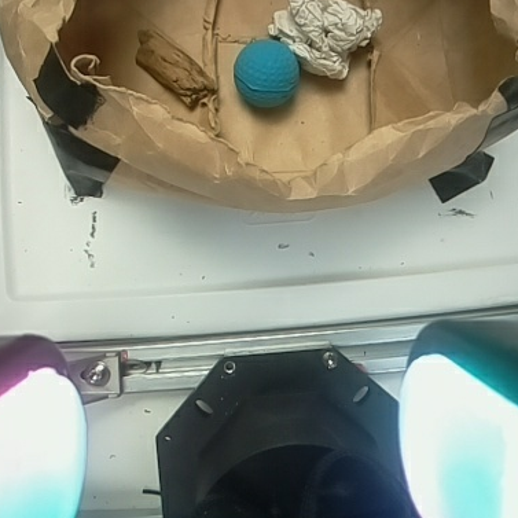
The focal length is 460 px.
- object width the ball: 39mm
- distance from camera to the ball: 266mm
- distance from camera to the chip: 279mm
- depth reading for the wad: 271mm
